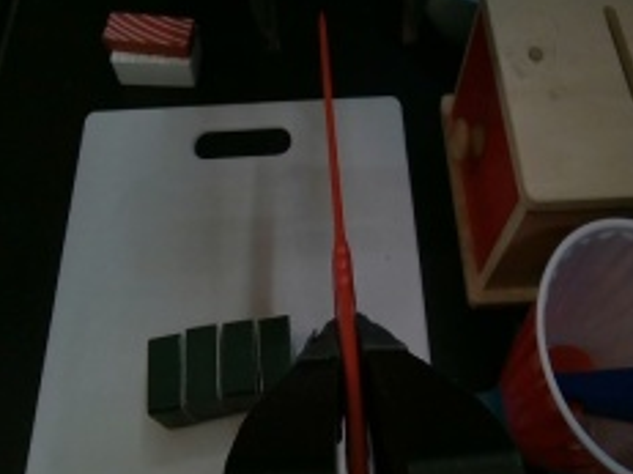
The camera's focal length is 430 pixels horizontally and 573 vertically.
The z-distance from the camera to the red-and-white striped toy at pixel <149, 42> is 14.6 inches.
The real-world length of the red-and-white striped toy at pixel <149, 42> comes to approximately 3.1 inches.
